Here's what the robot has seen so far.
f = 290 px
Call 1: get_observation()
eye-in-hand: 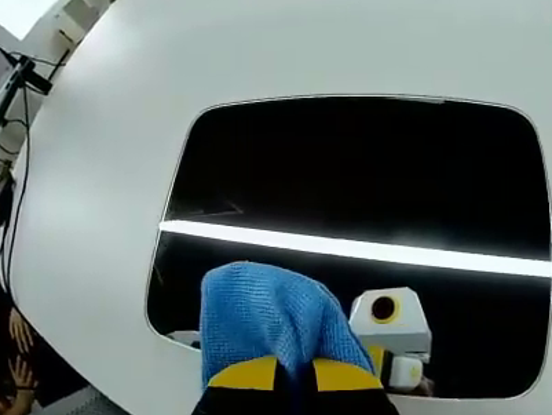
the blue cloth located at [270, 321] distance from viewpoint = 10.4 centimetres.
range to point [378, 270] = 12.4 centimetres.
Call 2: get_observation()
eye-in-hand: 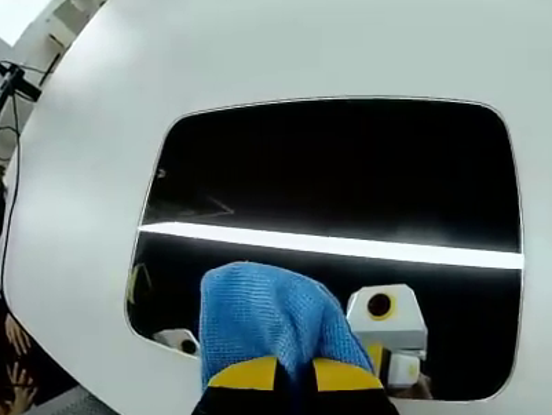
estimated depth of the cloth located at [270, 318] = 10.4 centimetres.
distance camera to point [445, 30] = 16.1 centimetres.
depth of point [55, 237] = 22.0 centimetres.
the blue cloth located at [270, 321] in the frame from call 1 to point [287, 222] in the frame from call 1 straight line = 5.7 centimetres.
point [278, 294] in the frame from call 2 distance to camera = 10.8 centimetres.
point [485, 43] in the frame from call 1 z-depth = 14.8 centimetres.
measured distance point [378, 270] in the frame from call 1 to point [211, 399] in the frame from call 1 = 8.9 centimetres.
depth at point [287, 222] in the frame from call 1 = 14.7 centimetres.
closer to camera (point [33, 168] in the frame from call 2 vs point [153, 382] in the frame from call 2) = Point [153, 382] in the frame from call 2.
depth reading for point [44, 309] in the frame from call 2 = 20.1 centimetres.
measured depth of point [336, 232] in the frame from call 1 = 13.7 centimetres.
